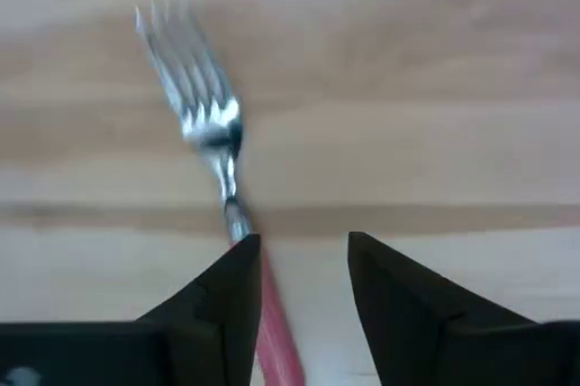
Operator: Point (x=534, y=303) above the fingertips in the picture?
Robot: No.
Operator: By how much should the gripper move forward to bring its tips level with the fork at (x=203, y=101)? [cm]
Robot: 6.3 centimeters in the pointing direction.
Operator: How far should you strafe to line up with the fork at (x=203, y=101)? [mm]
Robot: 39 millimeters left to line up with the fork at (x=203, y=101).
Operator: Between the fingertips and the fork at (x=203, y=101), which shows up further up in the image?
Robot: In the image, the fork at (x=203, y=101) appears further up.
